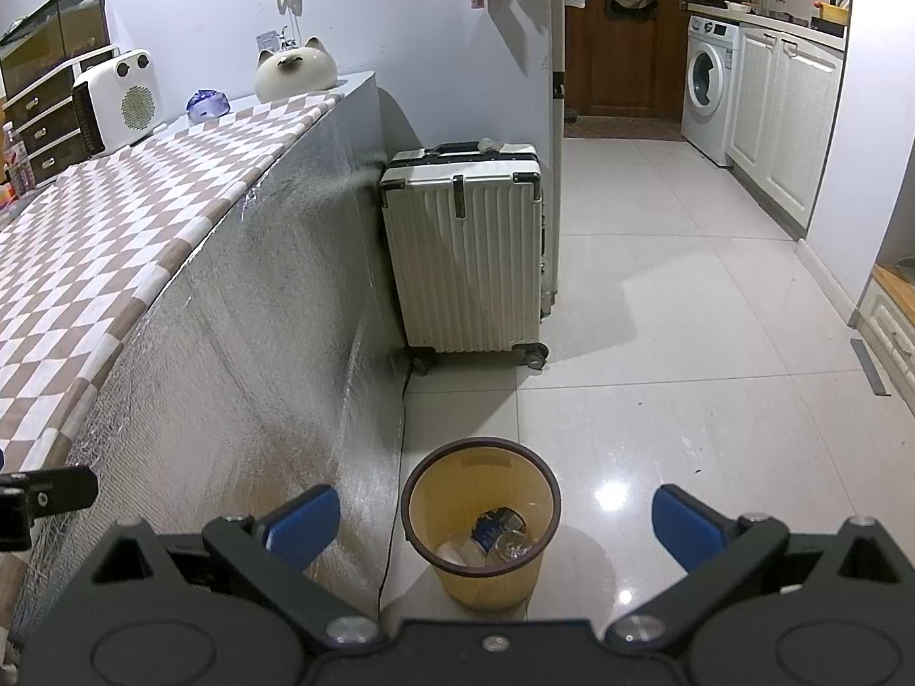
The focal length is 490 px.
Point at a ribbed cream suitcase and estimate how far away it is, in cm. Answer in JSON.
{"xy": [462, 209], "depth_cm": 99.4}
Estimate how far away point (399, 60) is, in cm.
95.4
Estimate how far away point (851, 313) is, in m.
1.361
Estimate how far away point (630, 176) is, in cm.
225.2
